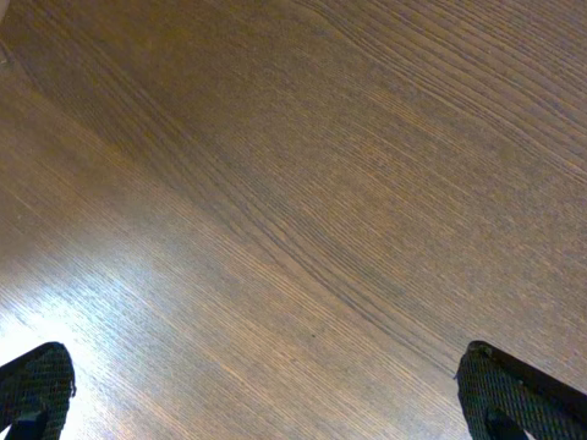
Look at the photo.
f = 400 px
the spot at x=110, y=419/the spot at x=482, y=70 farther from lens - The spot at x=110, y=419.
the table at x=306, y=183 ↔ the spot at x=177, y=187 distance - 110 millimetres.
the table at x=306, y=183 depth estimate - 313 millimetres.
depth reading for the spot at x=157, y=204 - 338 millimetres.
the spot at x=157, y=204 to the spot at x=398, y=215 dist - 200 millimetres.
